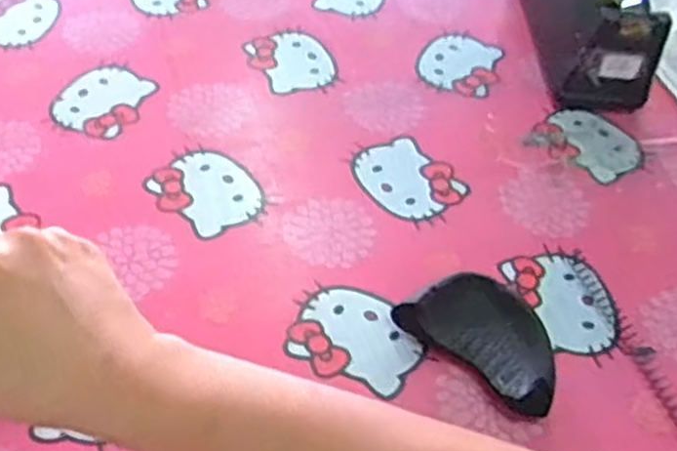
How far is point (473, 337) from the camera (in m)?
0.471
